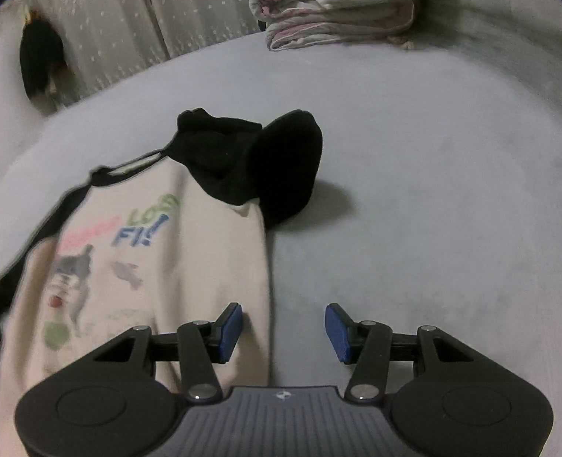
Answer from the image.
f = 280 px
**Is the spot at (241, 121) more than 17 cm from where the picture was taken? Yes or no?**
Yes.

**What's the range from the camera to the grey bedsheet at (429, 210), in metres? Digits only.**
0.199

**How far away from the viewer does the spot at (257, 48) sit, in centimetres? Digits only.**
76.4

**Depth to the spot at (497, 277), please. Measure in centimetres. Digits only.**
14.6

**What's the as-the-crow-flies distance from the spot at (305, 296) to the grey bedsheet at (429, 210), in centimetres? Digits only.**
12.2

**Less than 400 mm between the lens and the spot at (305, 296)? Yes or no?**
Yes.

